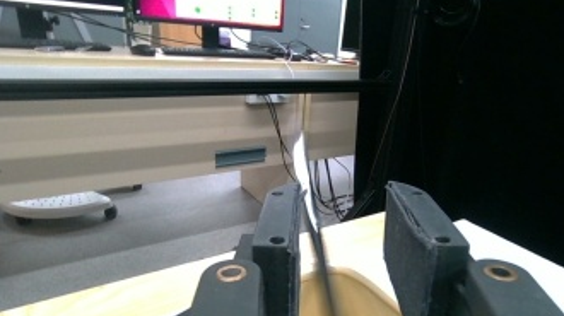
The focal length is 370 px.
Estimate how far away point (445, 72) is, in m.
1.33
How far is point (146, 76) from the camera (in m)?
1.10
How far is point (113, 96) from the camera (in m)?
0.87
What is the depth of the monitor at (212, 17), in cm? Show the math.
Real size ~ 60.7 cm
Endpoints: (135, 17), (282, 17)
Size in pixels = 282 - 135 = 147 px
Distance = focal length * real size / size in pixels = 370 * 60.7 / 147 = 152.8 cm
